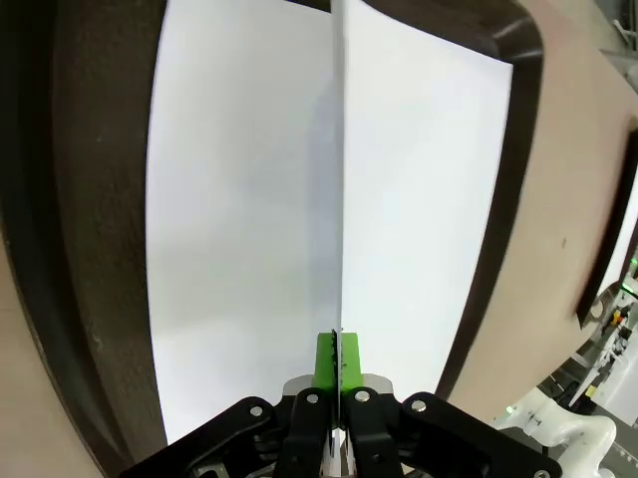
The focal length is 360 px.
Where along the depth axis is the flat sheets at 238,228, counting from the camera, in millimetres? around 160 millimetres
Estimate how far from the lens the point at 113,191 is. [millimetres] around 129 millimetres
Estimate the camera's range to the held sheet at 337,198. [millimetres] around 179 millimetres
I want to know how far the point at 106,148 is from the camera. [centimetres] around 12.1 centimetres
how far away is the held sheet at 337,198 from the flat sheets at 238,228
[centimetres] around 5.2 centimetres
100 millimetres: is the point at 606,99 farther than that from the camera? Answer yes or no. yes
